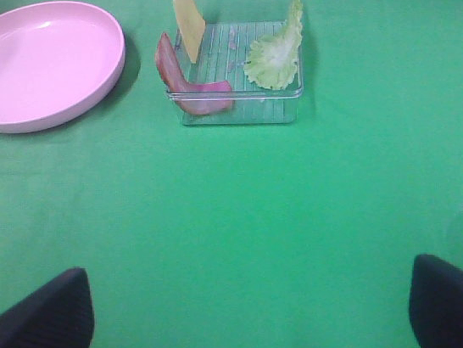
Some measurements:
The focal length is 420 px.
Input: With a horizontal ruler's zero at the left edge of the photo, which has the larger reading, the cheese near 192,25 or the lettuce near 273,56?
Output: The lettuce
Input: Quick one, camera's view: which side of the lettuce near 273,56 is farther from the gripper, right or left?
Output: Right
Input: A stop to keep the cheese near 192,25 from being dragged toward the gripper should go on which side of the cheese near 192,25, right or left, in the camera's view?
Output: Right
